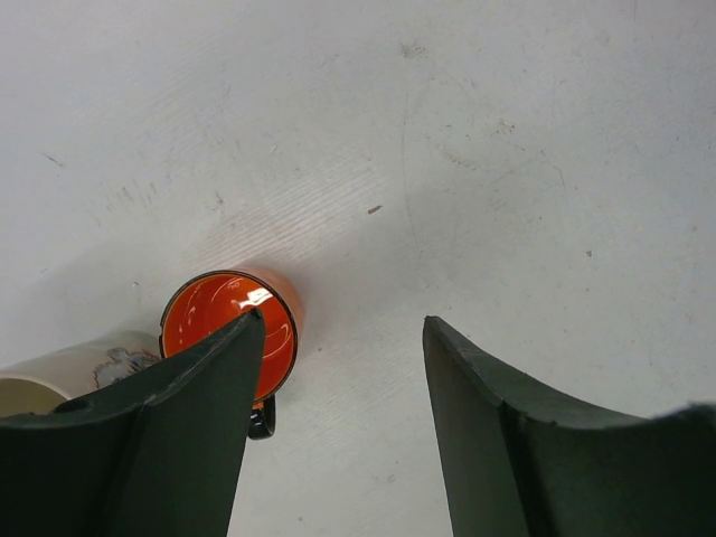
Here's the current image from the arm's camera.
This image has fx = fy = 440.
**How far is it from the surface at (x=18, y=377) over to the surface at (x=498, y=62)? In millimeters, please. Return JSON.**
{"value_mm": 385}

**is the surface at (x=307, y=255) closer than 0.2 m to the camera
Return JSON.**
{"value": false}

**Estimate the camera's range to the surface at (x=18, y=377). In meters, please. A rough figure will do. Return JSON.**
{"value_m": 0.22}

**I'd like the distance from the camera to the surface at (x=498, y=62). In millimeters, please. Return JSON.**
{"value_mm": 351}

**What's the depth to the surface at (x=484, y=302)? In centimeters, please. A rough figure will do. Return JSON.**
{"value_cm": 37}

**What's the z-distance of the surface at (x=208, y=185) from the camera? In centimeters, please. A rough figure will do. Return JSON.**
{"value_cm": 35}

